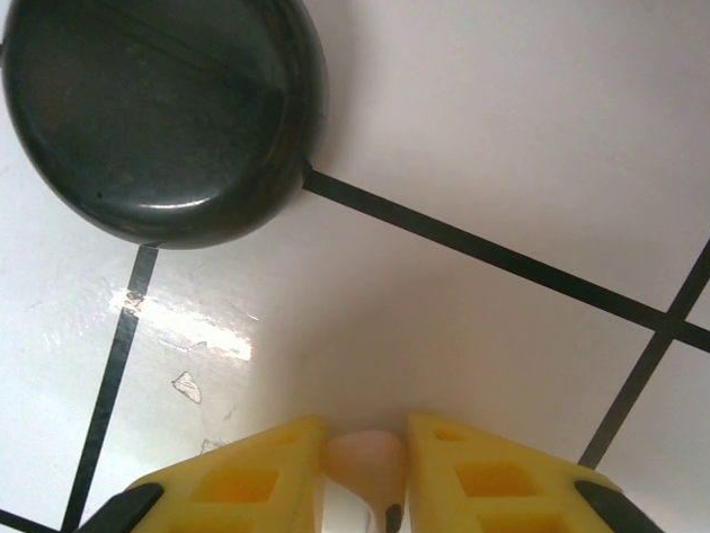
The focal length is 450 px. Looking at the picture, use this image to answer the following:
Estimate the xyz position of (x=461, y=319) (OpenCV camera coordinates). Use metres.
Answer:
(0.021, 0.010, 0.087)

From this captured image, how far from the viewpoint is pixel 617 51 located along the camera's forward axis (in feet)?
0.247

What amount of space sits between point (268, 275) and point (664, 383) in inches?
3.19

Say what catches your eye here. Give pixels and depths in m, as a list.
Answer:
- black case (165,110): 0.065 m
- pink earbud (366,469): 0.089 m

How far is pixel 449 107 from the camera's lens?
7.9 cm

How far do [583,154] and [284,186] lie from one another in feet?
0.174

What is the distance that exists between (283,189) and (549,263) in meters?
0.051

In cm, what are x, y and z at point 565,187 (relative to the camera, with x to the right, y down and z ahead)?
(3.8, -1.4, 8.0)

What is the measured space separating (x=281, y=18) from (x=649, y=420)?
100 mm

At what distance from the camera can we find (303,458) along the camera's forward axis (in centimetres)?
7.1

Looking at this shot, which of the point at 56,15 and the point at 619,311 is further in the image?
the point at 619,311

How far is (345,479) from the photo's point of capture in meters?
0.089

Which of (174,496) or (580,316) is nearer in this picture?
(174,496)

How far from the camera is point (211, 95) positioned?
0.213 ft

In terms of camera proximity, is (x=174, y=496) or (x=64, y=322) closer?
(x=174, y=496)

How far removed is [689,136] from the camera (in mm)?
77

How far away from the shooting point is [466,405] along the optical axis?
0.090 metres

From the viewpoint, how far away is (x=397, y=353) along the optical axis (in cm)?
8.9
